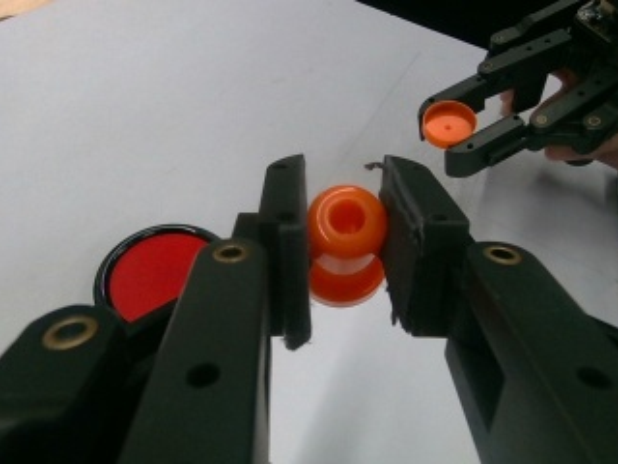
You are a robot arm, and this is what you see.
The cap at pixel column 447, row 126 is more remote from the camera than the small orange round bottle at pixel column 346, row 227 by 115 mm.
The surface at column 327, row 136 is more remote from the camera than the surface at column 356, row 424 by 127 mm.
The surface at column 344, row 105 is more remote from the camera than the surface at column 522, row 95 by 98 mm.
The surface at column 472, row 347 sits 74 mm from the camera.
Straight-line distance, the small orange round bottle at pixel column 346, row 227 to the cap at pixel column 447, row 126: 142 mm.
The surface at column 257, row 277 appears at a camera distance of 66 mm.
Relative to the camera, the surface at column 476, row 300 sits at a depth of 67 mm.
